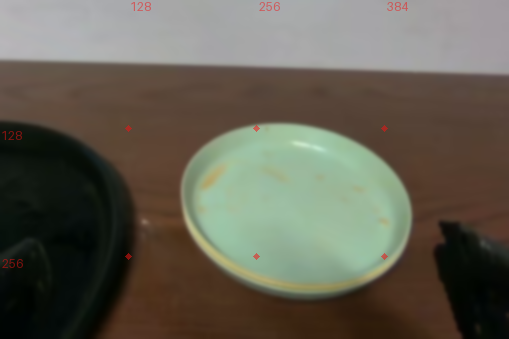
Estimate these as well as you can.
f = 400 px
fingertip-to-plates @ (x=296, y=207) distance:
0.253 m
